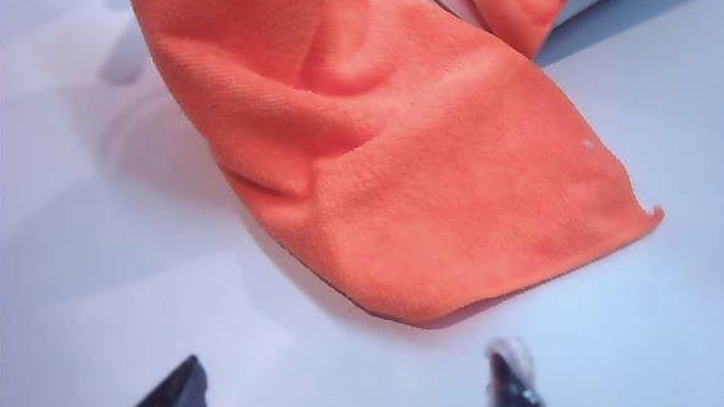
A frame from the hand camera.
Find the distance between the cloth at (372,146) and the camera. (Unit: inches) Round it. Leave out the unit. Answer: 10
